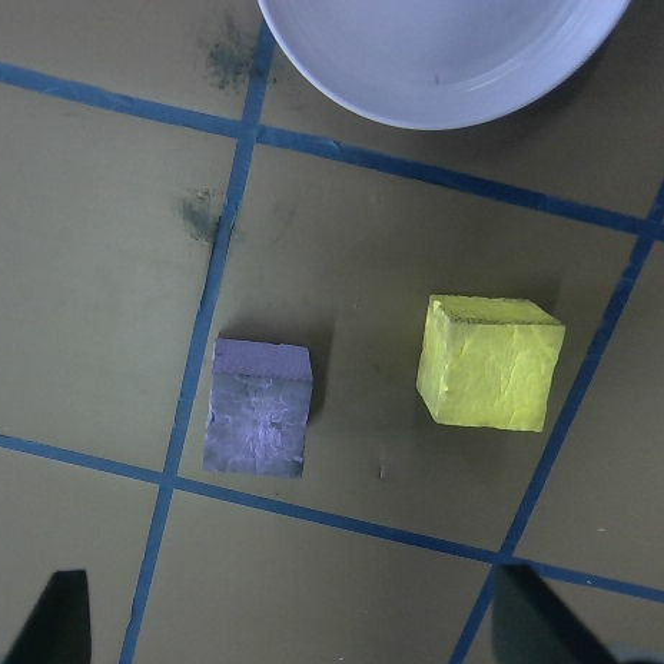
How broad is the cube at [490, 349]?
Somewhere near 2.9 inches.
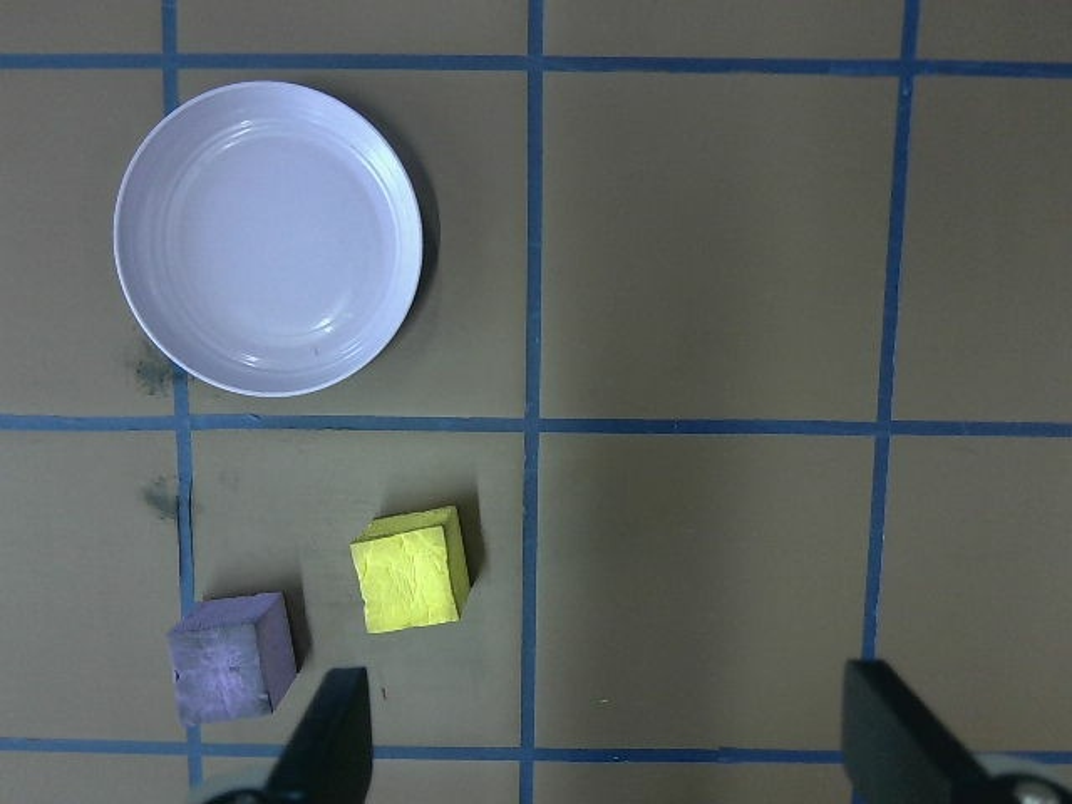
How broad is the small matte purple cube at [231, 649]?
Somewhere near 2.9 inches.
